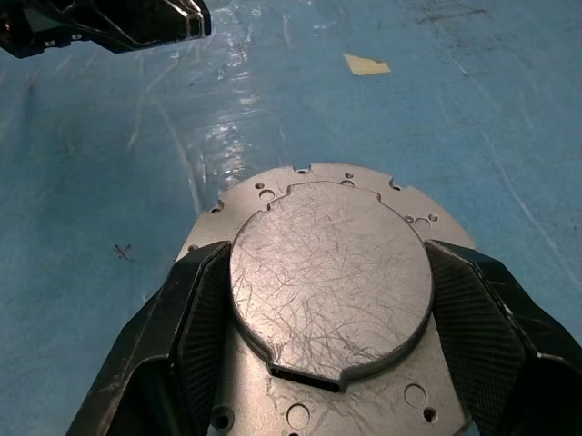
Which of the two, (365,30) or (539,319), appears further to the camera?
(365,30)

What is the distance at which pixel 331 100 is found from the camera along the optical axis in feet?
0.704

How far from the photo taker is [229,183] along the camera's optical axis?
179 mm

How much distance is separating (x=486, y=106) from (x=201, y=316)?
0.206 meters

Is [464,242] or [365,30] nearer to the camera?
[464,242]

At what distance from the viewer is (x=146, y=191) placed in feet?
0.584

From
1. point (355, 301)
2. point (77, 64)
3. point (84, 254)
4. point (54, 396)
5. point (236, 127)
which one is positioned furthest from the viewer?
point (77, 64)

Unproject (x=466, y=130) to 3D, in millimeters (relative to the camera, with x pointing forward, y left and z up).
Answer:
(193, -97, 49)

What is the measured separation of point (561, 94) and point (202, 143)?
0.697 ft

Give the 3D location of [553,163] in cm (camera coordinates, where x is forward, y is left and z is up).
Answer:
(17.5, -13.1, 2.8)

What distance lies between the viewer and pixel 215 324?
0.083m

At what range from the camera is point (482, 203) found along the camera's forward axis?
0.162 meters

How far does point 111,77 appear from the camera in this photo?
24.4cm

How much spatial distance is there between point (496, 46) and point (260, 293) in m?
0.263

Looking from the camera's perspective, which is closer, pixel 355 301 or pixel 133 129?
pixel 355 301

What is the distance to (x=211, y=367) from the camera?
78 millimetres

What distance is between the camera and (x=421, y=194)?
118mm

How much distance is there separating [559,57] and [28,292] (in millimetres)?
333

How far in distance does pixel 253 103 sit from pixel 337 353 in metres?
0.174

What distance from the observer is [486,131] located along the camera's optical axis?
192 mm

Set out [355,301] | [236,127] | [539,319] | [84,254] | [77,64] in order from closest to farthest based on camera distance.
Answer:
[539,319]
[355,301]
[84,254]
[236,127]
[77,64]

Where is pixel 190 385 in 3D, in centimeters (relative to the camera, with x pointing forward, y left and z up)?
(6.6, 1.8, -3.0)

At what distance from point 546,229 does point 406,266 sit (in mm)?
99
